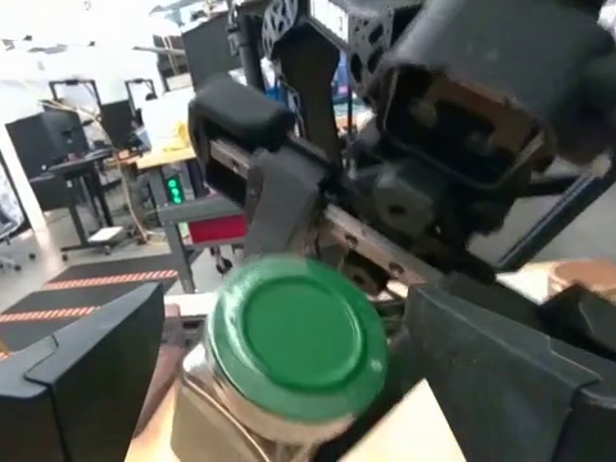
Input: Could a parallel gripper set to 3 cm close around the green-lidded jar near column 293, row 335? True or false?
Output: False
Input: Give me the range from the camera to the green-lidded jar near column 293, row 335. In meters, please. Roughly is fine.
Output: 0.10 m
